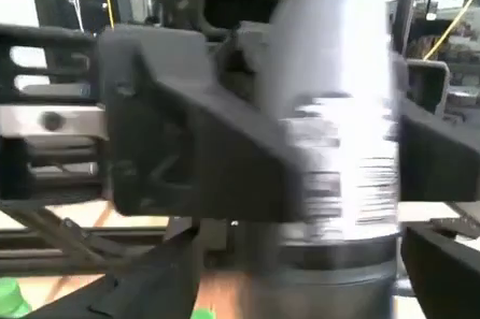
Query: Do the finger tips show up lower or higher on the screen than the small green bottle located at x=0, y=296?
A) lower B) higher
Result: B
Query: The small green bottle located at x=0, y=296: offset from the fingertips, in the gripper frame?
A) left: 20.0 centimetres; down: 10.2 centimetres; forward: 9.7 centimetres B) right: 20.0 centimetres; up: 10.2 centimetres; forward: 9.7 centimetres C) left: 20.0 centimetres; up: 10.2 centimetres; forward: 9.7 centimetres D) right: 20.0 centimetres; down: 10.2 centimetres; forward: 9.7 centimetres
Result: A
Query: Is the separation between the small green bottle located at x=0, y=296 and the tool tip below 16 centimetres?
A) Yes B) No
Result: B
